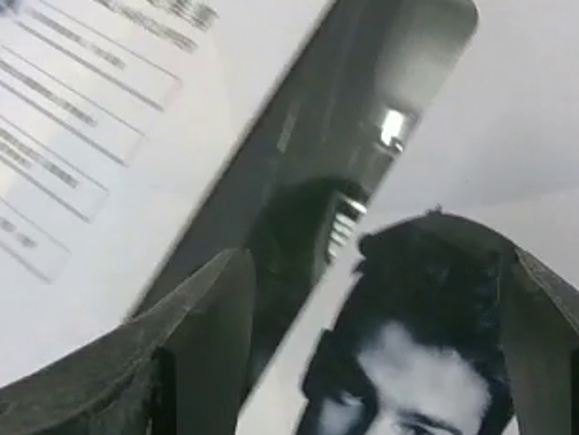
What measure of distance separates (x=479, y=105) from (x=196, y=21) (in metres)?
0.101

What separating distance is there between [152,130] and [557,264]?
14.0 centimetres

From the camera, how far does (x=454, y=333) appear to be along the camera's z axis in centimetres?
21.3

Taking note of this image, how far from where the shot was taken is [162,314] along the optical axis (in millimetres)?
114

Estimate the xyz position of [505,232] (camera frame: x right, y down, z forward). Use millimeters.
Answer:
(61, 4, 206)

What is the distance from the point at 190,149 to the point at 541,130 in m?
0.115

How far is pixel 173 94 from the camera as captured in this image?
0.837 feet

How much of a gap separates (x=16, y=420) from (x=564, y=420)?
0.066 meters

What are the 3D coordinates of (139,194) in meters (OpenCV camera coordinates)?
(-0.050, -0.008, 0.260)

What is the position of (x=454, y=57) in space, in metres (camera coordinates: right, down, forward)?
(0.048, -0.046, 0.209)

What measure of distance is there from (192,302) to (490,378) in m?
0.120

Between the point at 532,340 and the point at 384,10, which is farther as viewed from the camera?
the point at 384,10

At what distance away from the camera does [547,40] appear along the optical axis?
0.195 meters

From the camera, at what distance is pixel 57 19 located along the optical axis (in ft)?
0.923

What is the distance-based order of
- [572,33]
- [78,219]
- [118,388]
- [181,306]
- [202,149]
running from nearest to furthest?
[118,388] → [181,306] → [572,33] → [202,149] → [78,219]

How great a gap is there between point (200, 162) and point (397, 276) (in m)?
0.077

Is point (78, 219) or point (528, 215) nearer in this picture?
point (528, 215)

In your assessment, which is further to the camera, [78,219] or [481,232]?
[78,219]

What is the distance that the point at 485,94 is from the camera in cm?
20.6

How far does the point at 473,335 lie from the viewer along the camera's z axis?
210mm

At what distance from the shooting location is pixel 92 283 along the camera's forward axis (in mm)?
266

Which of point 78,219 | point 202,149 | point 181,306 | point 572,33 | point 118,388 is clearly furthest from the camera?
point 78,219

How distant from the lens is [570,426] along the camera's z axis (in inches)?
3.68
